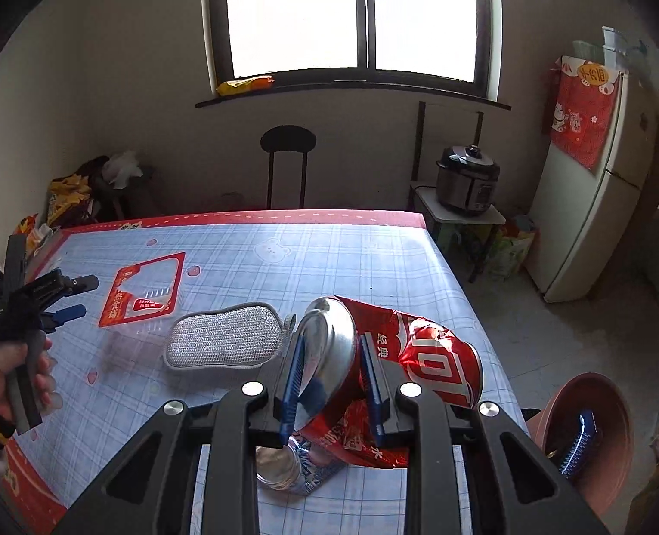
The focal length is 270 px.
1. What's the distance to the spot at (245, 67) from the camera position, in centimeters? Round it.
99
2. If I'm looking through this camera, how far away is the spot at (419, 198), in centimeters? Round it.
120
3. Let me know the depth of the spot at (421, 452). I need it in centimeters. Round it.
5
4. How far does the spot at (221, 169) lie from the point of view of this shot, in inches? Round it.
48
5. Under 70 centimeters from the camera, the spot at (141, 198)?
No
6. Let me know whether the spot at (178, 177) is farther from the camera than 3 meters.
No
